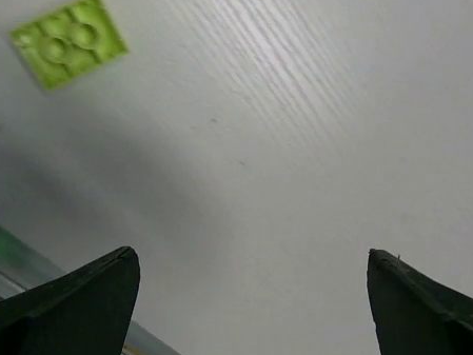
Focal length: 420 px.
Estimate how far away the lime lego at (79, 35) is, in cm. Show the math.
Actual size ≈ 4.7 cm
Edges: (26, 63), (111, 19)
Size in pixels = sqrt((111 - 26)^2 + (63 - 19)^2) = 96 px
Distance = focal length * actual size / size in pixels = 420 * 4.7 / 96 = 20.6 cm
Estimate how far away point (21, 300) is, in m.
0.09
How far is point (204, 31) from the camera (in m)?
0.24
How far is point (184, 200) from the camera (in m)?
0.27
